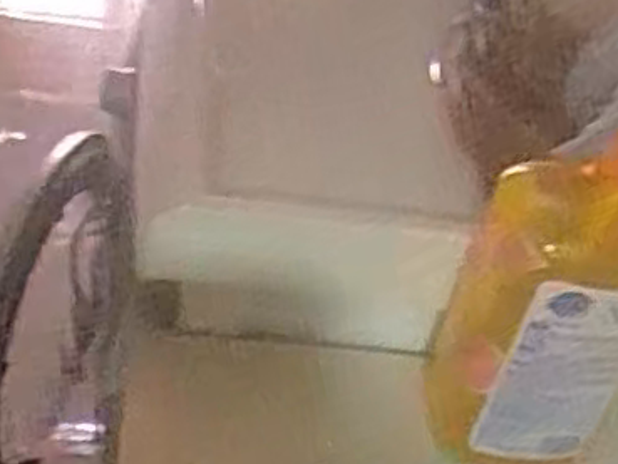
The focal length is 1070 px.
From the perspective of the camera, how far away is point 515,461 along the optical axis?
698 mm

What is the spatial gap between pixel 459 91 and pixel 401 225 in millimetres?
144

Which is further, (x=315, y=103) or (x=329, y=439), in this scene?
(x=315, y=103)

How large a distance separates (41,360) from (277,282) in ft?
1.964

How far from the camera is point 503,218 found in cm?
65.8

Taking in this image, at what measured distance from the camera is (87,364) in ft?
3.877

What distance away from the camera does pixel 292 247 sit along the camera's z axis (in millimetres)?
690

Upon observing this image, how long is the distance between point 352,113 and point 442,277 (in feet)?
1.856

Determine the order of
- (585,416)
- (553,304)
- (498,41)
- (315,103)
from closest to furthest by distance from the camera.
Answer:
(553,304), (585,416), (498,41), (315,103)

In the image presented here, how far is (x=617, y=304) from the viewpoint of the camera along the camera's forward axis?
604mm

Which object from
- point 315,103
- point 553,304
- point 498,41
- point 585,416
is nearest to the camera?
point 553,304

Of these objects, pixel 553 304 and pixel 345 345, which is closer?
pixel 553 304

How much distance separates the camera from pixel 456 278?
0.705 metres

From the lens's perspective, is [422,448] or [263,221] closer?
[263,221]

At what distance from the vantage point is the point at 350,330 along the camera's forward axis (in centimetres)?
75.4

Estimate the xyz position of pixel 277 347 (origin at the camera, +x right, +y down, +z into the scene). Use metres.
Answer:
(-0.023, 0.083, 0.770)

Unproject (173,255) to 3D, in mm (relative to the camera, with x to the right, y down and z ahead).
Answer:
(-89, 15, 694)

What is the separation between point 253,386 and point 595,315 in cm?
27.3

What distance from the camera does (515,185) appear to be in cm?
64.3

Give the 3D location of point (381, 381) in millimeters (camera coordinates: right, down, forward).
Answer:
(52, 108, 780)

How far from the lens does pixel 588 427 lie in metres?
0.672

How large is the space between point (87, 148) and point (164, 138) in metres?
0.136

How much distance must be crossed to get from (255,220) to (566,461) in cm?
25.3
